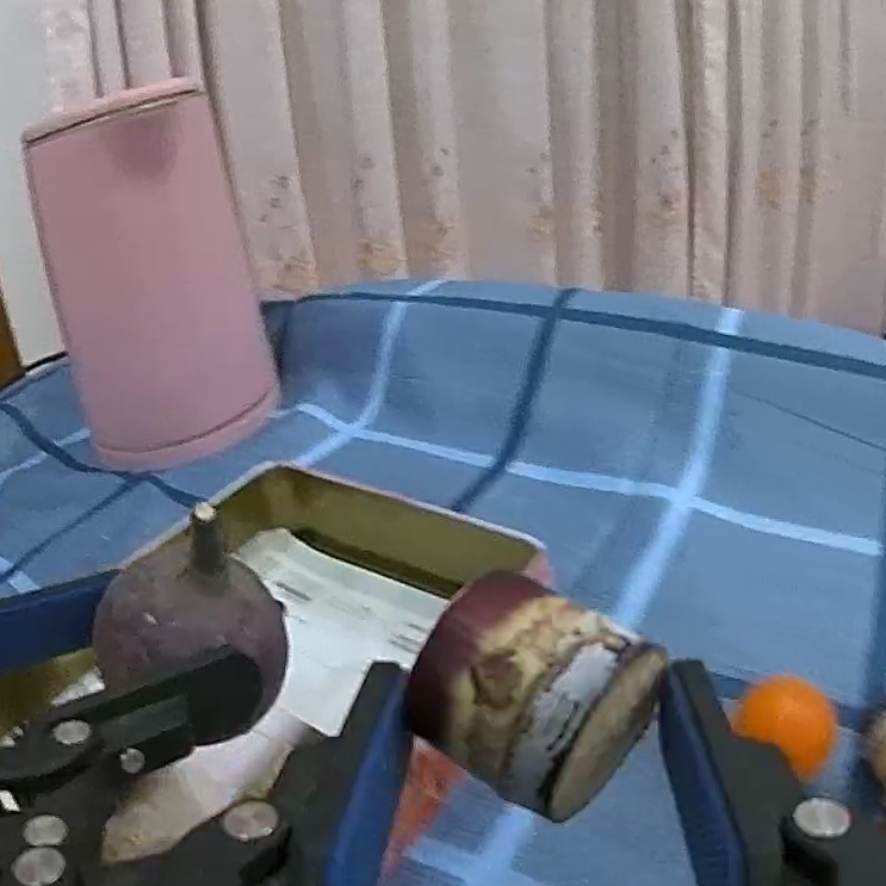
does moving the cut brown-and-purple chunk to the tray seen at (315, 506) mean bringing it closer to the camera or farther from the camera?
Answer:
farther
Is the cut brown-and-purple chunk narrower than 2.3 cm or not?
Answer:
No
In this photo, which way must the cut brown-and-purple chunk travel vertically to reach the tray seen at (315, 506): up or down?
Answer:
up
From the camera's view, does the cut brown-and-purple chunk sit to the right or to the left of the tray seen at (315, 506)?
Answer:
right
